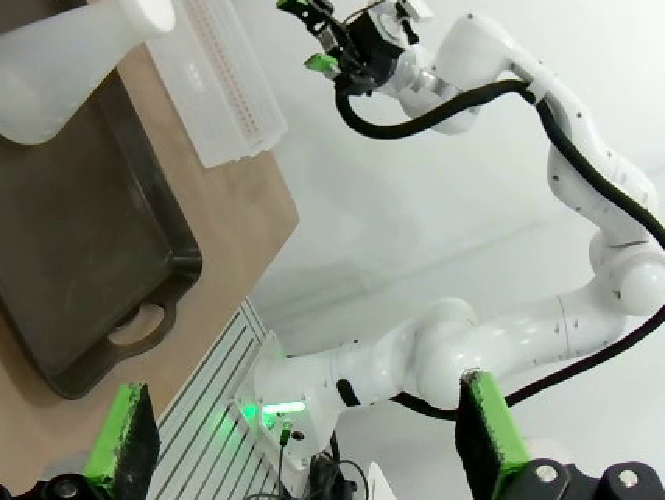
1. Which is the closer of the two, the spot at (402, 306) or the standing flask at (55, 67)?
the standing flask at (55, 67)
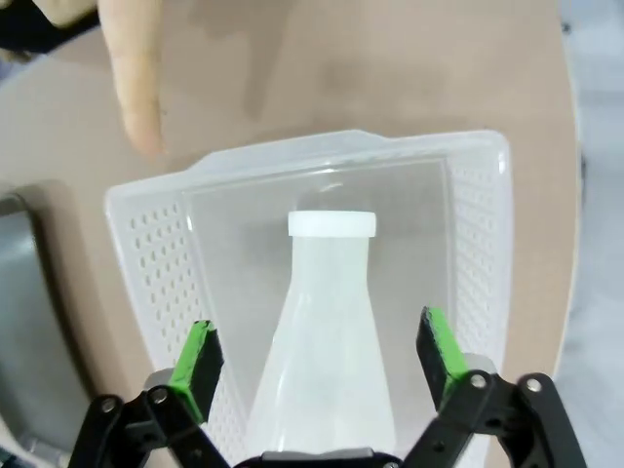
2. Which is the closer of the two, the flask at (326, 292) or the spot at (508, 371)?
the flask at (326, 292)
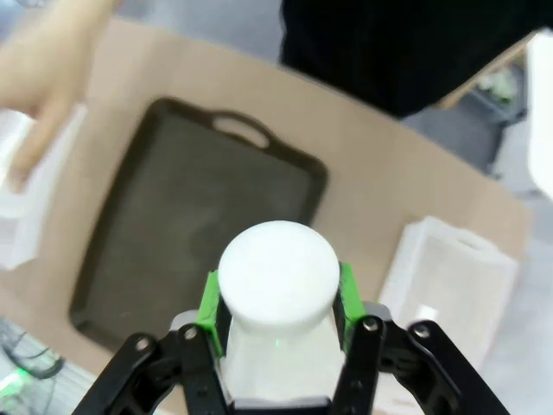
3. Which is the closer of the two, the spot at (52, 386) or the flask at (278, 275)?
the flask at (278, 275)
